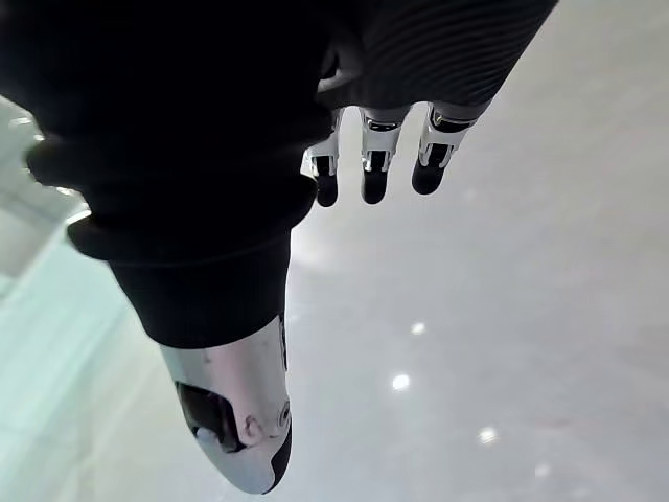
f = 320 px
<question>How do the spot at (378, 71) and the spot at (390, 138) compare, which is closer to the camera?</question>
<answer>The spot at (378, 71)</answer>
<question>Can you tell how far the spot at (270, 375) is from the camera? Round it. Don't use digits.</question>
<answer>Seven centimetres</answer>
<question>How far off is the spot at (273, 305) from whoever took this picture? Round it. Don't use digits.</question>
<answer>Seven centimetres</answer>
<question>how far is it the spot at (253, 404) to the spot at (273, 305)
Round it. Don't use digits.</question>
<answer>Two centimetres</answer>
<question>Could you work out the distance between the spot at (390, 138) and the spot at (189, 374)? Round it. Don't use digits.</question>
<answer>Thirteen centimetres</answer>
